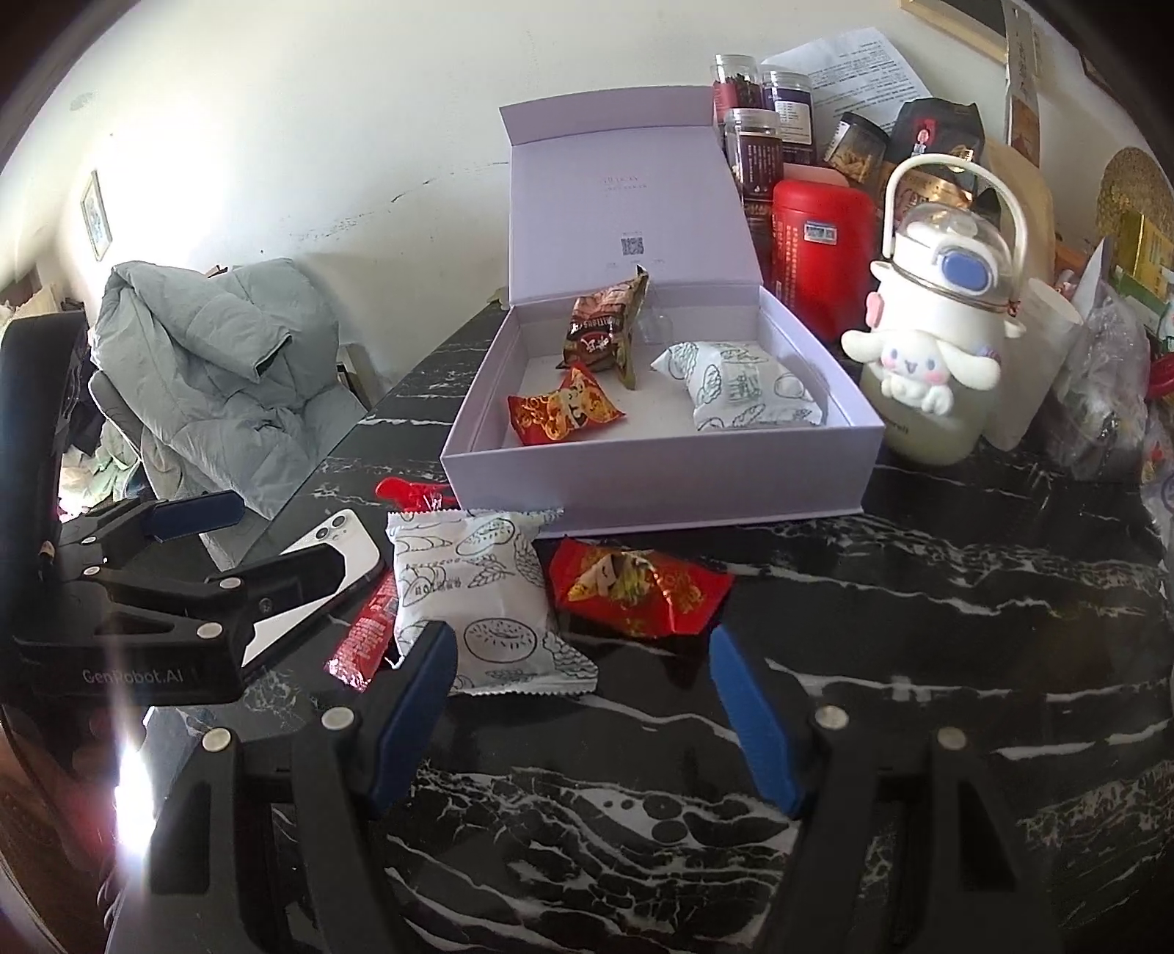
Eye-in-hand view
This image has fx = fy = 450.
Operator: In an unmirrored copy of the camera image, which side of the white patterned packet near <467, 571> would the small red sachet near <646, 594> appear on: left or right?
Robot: Right
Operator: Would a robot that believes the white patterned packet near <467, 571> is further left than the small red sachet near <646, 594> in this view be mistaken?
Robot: No
